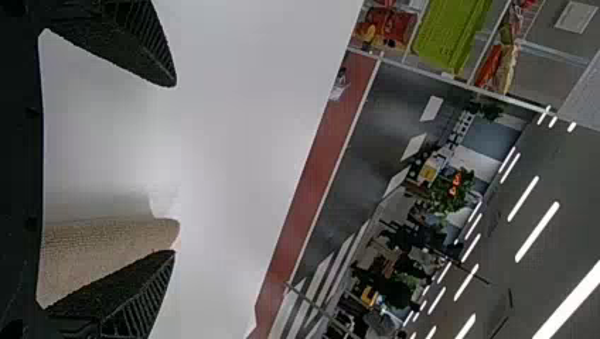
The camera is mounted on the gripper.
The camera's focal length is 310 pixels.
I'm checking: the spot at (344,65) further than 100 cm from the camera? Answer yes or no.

yes

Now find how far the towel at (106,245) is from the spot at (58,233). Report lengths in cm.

4

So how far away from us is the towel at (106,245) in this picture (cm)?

25

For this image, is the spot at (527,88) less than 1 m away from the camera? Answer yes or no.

no

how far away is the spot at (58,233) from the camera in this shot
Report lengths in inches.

9

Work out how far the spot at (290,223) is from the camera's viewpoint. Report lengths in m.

2.92

